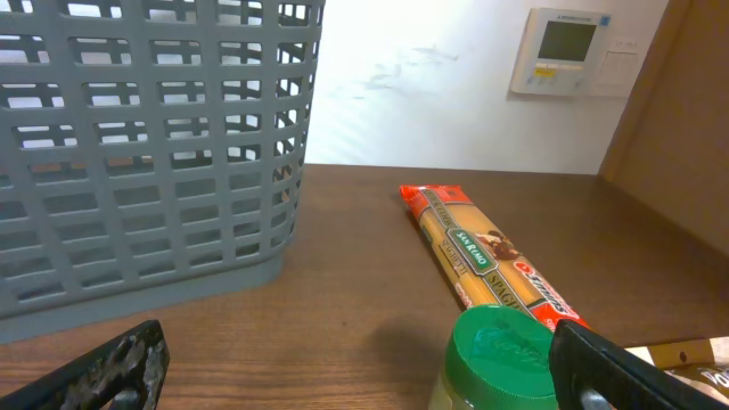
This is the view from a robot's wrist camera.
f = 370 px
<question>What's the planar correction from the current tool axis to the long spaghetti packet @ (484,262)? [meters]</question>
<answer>Move 0.121 meters to the right and 0.134 meters down.</answer>
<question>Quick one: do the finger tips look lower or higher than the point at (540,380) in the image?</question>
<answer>In the image, the finger tips appear higher than the point at (540,380).</answer>
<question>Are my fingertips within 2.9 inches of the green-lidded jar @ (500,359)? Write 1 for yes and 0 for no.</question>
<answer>0</answer>
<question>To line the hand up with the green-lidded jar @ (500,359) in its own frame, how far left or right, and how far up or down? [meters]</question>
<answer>The in-plane displacement from the gripper axis to the green-lidded jar @ (500,359) amounts to 0.076 meters to the right and 0.091 meters down.</answer>
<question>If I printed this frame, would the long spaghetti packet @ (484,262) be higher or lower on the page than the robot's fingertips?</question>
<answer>The long spaghetti packet @ (484,262) is higher in the frame.</answer>
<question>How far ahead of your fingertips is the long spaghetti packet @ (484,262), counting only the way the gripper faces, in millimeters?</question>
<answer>I'd say 238 millimeters.</answer>
